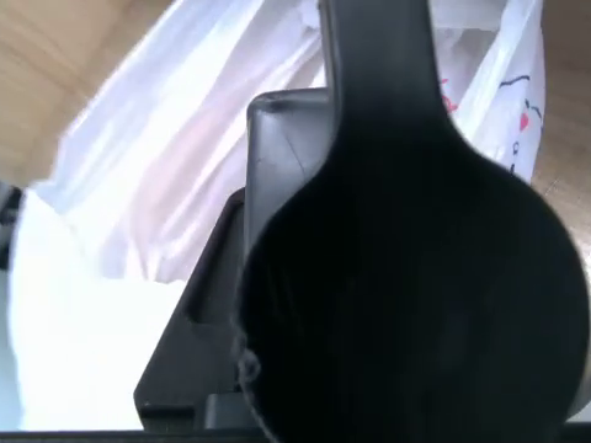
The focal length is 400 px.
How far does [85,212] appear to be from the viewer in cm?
23.3

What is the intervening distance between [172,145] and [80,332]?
0.410ft

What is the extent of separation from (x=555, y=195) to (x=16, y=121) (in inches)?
20.37

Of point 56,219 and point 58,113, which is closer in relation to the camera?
point 56,219

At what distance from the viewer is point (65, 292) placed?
224 millimetres

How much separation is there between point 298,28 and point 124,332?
8.89 inches

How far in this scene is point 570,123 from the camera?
0.754 ft

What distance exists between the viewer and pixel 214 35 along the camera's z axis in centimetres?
23.5

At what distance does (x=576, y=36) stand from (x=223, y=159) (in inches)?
9.23

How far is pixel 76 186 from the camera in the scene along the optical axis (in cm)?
22.4

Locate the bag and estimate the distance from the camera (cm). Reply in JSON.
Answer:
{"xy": [137, 234], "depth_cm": 26.8}

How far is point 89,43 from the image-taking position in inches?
17.51

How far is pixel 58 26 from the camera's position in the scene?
418mm

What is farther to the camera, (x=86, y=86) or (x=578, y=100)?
(x=86, y=86)

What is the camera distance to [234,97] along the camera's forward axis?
0.896ft

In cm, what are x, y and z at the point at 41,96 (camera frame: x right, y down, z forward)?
(-28.8, -14.2, 44.6)

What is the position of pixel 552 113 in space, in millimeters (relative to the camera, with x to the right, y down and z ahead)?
(148, -62, 236)

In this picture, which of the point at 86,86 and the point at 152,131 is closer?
the point at 152,131
